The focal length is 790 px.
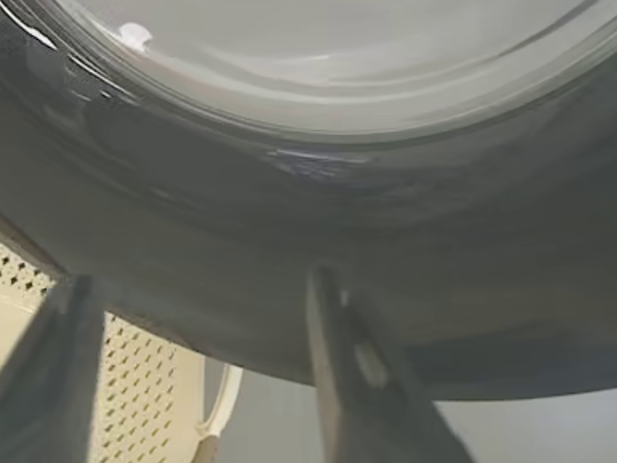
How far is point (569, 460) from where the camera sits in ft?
2.765

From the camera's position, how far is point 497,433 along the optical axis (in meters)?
0.800

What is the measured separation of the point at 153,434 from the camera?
1.604 feet

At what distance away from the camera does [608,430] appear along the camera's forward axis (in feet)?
2.999
